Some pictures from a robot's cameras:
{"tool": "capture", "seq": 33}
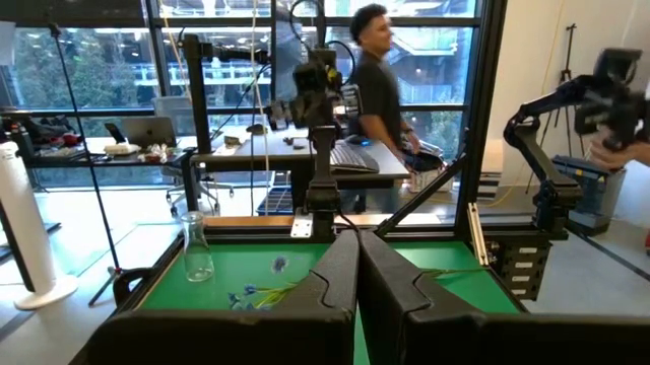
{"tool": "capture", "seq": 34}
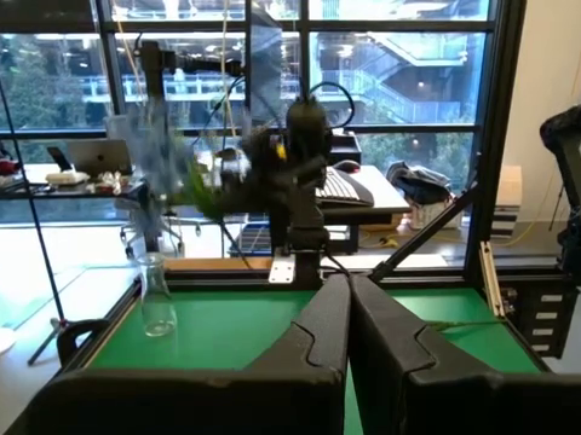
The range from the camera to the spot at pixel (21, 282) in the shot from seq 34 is 270 centimetres.
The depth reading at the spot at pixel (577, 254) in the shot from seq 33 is 234 centimetres.
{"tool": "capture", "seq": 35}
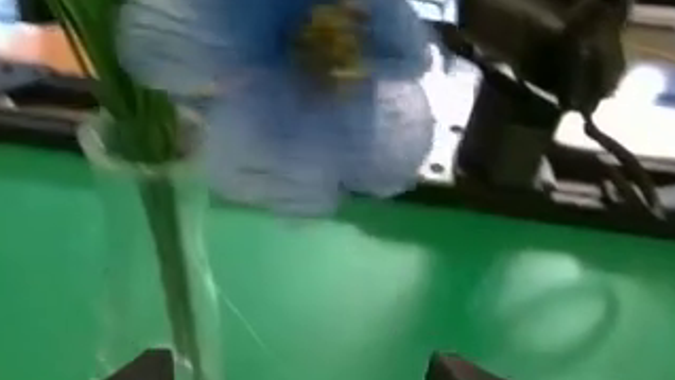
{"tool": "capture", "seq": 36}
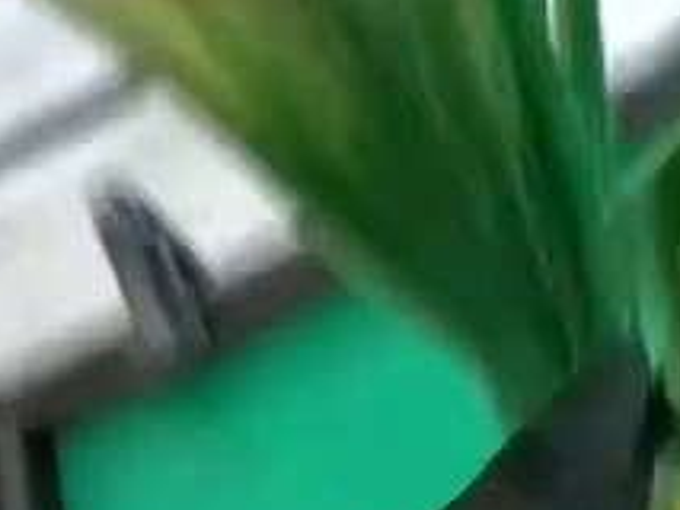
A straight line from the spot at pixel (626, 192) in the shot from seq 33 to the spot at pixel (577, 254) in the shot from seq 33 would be 88 centimetres long.
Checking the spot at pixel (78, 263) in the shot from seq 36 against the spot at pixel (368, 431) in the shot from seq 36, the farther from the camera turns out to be the spot at pixel (78, 263) in the shot from seq 36.
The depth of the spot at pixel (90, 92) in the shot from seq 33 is 331 centimetres.
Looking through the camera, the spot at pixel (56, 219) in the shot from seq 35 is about 39 centimetres away.
